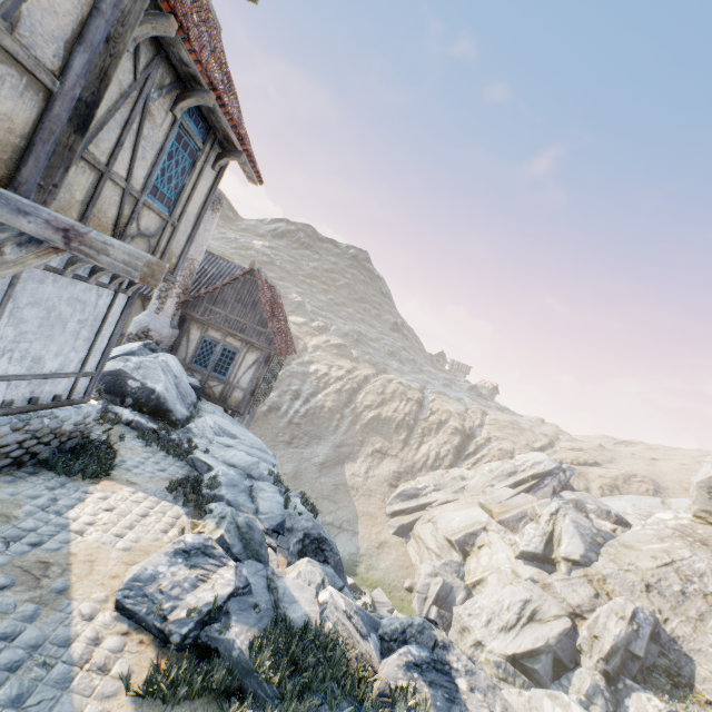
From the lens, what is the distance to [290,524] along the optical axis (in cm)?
809

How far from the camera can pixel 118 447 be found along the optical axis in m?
8.24

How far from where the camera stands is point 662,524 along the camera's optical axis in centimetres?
2452

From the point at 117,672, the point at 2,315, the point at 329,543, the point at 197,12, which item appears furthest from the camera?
the point at 329,543

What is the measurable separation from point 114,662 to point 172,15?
24.6 feet

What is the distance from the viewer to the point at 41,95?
2.70 metres

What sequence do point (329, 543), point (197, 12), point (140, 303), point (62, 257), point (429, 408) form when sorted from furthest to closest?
1. point (429, 408)
2. point (140, 303)
3. point (329, 543)
4. point (197, 12)
5. point (62, 257)

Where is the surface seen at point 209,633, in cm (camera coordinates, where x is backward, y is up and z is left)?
(-443, -346, 182)

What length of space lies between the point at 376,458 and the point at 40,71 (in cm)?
4033

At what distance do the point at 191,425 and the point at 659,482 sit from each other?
56.0 metres

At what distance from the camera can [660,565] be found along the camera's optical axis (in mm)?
20984

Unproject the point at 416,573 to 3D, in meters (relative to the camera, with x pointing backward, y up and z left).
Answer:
(-26.31, -16.08, -4.48)

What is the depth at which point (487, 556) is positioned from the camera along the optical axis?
25875 millimetres

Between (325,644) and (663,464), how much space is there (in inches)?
2674

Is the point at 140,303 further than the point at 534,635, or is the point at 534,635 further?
the point at 534,635

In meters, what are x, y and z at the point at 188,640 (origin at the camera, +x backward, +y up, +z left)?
(-4.34, -3.47, 2.04)

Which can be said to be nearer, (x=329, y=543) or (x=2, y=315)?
(x=2, y=315)

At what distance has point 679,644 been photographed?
17.6 metres

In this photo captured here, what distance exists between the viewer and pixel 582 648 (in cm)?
1827

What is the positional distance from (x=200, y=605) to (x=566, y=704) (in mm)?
5744

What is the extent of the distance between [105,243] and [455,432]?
49.5 m

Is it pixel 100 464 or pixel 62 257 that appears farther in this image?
pixel 100 464

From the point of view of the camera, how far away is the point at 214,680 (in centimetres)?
398
